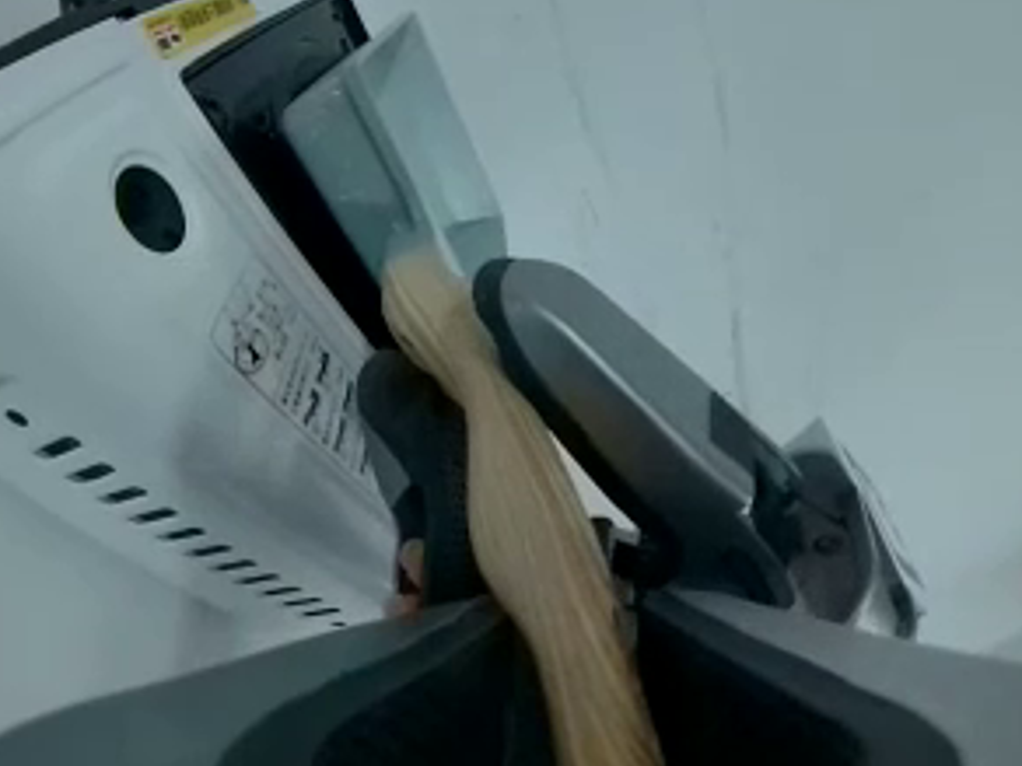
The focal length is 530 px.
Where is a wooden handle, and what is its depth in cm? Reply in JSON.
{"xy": [544, 571], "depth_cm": 9.5}
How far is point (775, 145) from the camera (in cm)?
44.1
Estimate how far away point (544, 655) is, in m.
0.088
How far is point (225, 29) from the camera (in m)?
0.159
